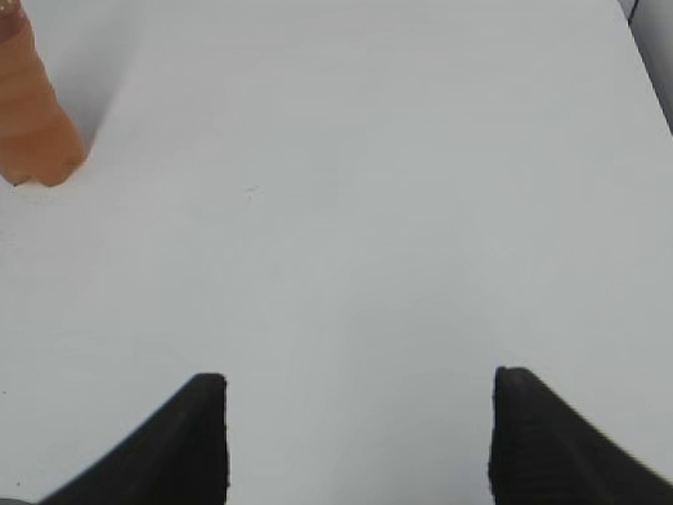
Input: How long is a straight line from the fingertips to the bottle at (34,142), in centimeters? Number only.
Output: 38.7
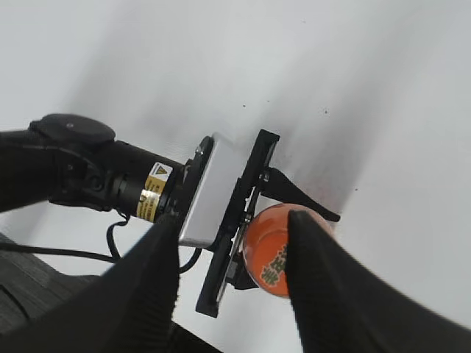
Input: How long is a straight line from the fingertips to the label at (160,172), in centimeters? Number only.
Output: 17.5
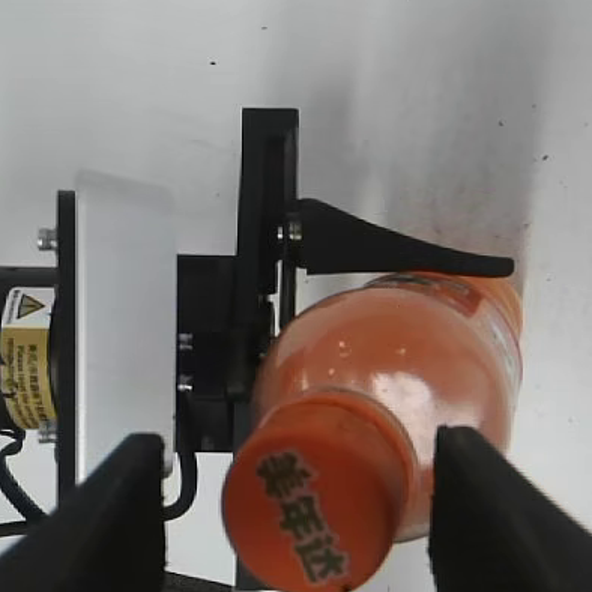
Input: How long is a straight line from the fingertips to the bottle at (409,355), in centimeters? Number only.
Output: 4.0
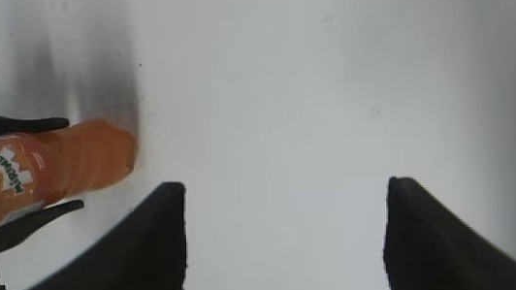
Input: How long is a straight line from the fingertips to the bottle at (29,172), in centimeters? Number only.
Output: 25.4
